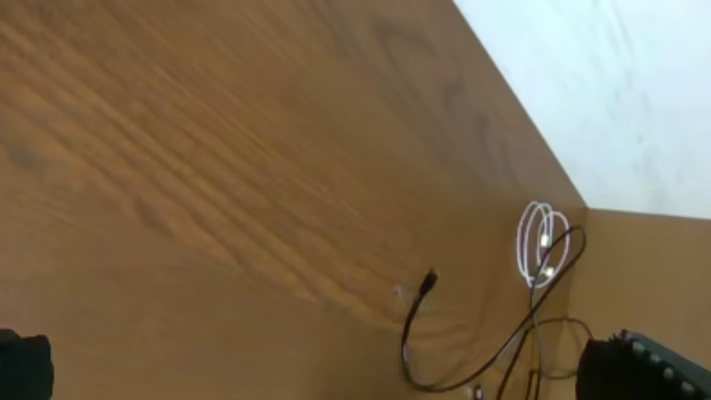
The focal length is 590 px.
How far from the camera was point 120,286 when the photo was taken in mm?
351

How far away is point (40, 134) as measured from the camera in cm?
30.0

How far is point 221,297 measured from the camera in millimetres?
416

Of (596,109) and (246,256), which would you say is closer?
(246,256)

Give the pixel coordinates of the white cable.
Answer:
(532, 239)

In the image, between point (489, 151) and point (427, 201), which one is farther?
point (489, 151)

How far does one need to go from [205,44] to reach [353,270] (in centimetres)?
25.0

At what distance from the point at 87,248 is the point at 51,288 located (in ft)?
0.093

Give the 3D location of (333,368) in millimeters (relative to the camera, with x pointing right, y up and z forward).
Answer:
(-20, -148, 532)

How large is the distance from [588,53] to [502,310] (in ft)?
1.172

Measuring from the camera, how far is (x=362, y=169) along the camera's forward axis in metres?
0.532

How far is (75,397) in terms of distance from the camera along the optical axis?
0.336 m

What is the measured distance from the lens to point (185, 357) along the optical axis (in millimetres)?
397

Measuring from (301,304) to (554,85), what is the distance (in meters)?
0.448

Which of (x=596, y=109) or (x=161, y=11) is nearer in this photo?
(x=161, y=11)

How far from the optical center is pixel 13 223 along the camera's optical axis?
0.295 meters

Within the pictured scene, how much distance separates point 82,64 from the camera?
0.313 metres

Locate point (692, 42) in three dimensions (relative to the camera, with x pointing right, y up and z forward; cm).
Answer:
(33.1, 15.6, 58.7)
